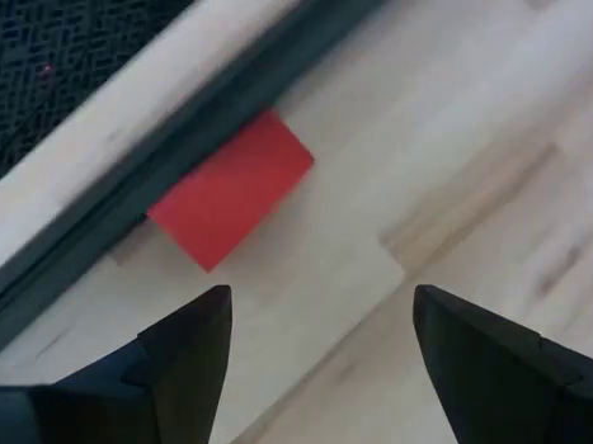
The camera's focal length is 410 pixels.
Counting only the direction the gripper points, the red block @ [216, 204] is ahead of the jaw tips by 0.047 metres.
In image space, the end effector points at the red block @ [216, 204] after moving up.
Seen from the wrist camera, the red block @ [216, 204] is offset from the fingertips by 0.035 metres to the left.
